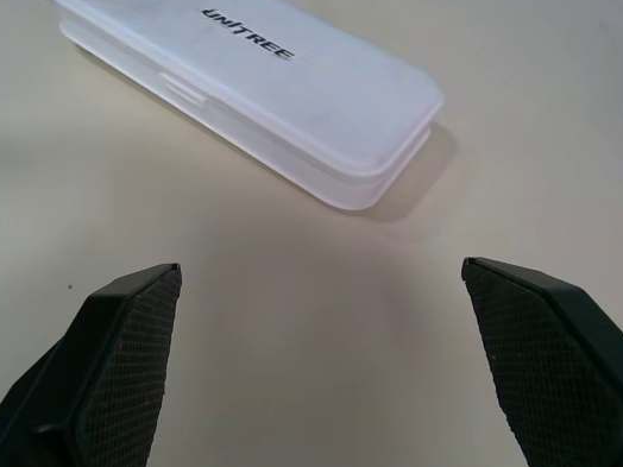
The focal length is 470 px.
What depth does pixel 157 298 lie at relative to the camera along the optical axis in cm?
8.6

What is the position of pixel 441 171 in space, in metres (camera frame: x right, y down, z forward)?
(0.057, -0.027, 0.210)

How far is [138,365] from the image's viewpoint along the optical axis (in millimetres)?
73

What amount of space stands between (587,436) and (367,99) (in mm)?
140

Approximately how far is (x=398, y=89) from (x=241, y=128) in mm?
64

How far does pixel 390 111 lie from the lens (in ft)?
0.58

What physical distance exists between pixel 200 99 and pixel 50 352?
0.432ft

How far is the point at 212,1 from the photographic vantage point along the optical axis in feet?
0.65

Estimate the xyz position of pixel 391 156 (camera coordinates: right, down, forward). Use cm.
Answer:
(2.8, -2.7, 16.6)

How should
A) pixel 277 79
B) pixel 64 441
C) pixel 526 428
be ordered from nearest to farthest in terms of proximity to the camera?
1. pixel 64 441
2. pixel 526 428
3. pixel 277 79

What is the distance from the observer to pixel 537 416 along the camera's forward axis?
75 mm

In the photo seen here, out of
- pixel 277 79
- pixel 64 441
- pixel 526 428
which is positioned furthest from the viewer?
pixel 277 79

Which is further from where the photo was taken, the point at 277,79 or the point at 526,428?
the point at 277,79

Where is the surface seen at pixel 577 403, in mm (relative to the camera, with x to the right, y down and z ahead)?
(37, 23, 66)

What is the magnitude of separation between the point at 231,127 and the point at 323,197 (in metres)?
0.04

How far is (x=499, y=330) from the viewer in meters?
0.09

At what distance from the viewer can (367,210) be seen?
0.19 m

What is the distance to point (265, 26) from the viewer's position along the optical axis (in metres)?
0.20

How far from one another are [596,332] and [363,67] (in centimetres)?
14.9

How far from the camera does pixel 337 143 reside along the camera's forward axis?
0.531 ft

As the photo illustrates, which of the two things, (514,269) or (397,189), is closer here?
(514,269)

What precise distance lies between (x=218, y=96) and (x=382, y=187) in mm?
69

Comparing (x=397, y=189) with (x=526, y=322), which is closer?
(x=526, y=322)
